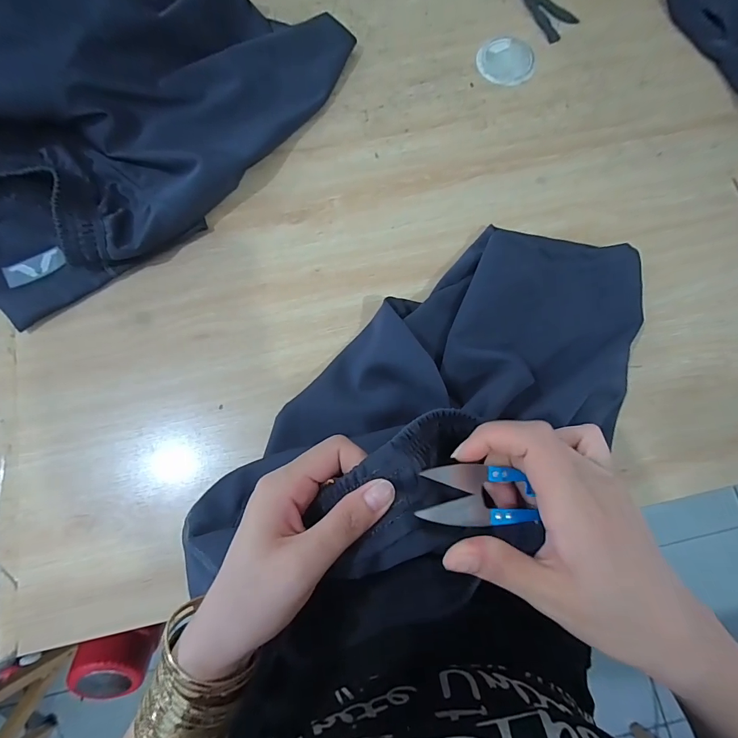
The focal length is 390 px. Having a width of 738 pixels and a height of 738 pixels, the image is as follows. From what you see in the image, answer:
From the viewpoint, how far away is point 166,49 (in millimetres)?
398

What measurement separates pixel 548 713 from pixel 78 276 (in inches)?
19.76

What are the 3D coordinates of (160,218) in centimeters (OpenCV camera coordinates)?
(-20.3, -14.6, 37.8)

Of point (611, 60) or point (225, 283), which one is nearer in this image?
point (225, 283)

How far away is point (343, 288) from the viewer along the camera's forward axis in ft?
1.299

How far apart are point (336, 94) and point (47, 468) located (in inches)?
19.23

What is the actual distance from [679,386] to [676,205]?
0.627 feet

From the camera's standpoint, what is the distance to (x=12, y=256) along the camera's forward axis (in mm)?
391

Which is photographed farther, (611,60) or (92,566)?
(611,60)

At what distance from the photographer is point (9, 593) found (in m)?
0.340

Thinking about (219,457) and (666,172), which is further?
(666,172)

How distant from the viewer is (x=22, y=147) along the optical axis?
0.386 m

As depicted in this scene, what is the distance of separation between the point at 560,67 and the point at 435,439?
1.563 feet

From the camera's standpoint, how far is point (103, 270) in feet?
1.283

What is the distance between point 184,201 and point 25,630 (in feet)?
1.354

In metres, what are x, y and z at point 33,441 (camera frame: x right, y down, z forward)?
(-0.318, 0.068, 0.367)

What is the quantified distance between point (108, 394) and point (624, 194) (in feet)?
1.847

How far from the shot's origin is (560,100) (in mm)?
438

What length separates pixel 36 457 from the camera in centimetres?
36.3

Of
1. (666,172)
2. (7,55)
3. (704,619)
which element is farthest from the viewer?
(666,172)

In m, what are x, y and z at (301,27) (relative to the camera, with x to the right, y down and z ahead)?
(-0.074, -0.372, 0.424)

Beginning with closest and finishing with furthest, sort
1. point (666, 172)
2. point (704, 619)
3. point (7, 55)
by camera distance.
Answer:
point (704, 619)
point (7, 55)
point (666, 172)

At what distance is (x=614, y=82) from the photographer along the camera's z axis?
438mm
